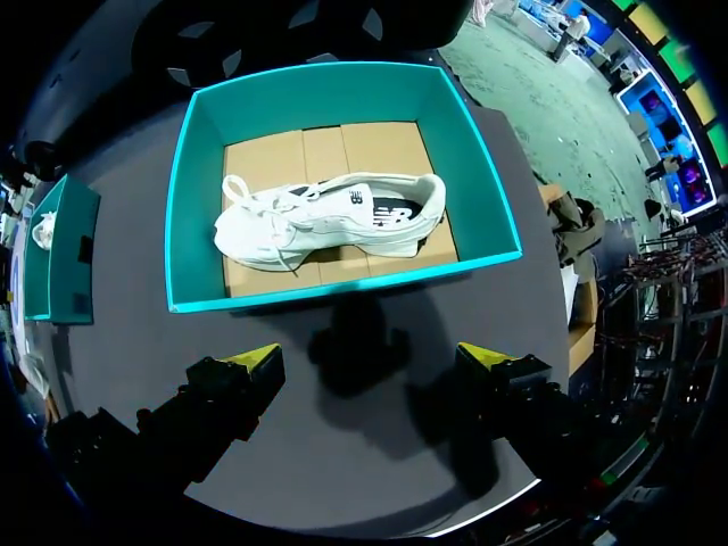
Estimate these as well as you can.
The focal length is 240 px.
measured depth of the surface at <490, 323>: 14.0 inches.
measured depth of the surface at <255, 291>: 12.2 inches.
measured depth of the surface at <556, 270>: 15.8 inches.
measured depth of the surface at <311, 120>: 13.5 inches.
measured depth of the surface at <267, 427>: 11.0 inches.
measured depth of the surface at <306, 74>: 9.8 inches.
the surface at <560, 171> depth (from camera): 56.8 inches.
